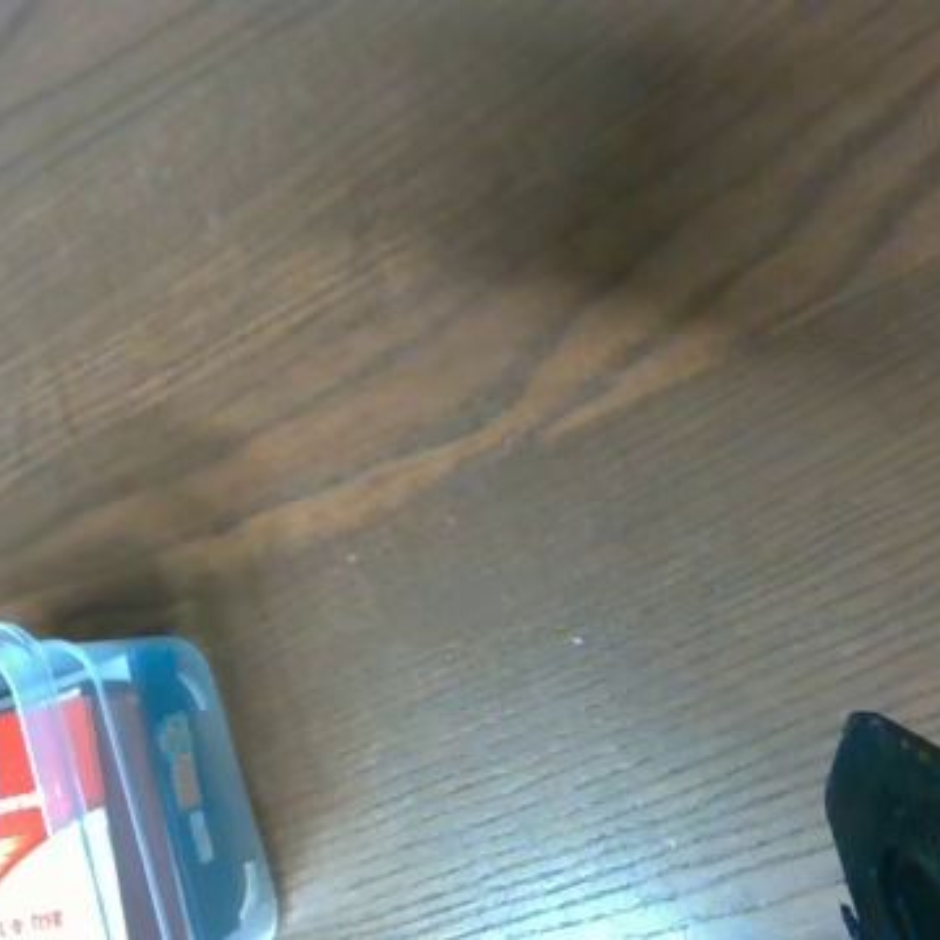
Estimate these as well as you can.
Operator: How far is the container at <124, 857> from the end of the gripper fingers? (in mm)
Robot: 190 mm
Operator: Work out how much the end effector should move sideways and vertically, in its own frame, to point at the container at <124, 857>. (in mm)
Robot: left by 84 mm, then down by 135 mm
